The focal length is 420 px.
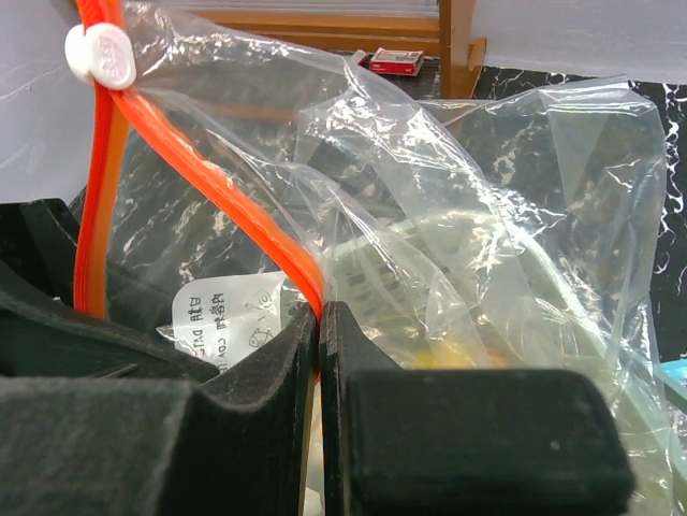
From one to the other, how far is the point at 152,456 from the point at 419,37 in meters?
0.439

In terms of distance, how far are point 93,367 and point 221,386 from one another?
0.118m

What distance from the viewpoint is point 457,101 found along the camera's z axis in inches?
18.71

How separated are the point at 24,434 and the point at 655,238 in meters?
0.496

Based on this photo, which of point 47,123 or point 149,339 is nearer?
point 149,339

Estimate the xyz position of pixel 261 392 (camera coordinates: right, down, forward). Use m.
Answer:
(-0.014, 0.022, 0.070)

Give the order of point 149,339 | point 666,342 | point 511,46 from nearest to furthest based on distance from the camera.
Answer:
point 149,339
point 666,342
point 511,46

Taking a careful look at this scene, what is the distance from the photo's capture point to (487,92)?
0.556 m

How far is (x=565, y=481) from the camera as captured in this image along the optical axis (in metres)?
0.030

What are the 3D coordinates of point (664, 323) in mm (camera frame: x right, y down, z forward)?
(281, 53, 366)

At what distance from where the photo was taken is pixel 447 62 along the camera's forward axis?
0.407 meters

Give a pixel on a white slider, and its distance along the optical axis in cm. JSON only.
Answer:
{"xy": [102, 54], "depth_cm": 12.5}

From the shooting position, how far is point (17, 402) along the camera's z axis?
0.032 m

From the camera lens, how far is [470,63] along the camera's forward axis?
0.522 metres

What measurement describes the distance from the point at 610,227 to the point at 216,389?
45.2 centimetres

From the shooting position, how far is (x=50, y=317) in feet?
0.507

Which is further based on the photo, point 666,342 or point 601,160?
point 601,160

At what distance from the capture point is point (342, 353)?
9.5 cm
